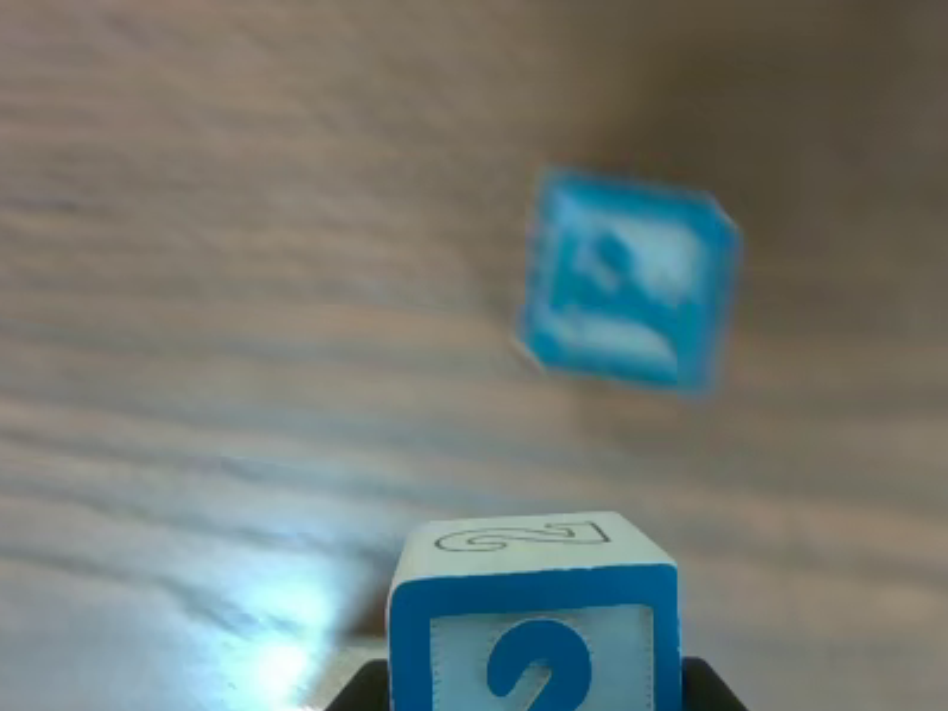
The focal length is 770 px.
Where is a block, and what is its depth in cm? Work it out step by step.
Pixel: (533, 598)
Endpoints: (390, 690), (679, 674)
Apparent size = √((679 − 390)² + (690 − 674)²) = 289 px
Physical size ≈ 2.9 cm
Distance from the camera = focal length × physical size ÷ apparent size = 770 × 2.9 ÷ 289 = 7.7 cm
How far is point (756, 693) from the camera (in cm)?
16.7
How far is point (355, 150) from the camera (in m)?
0.15
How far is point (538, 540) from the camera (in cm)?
9.1
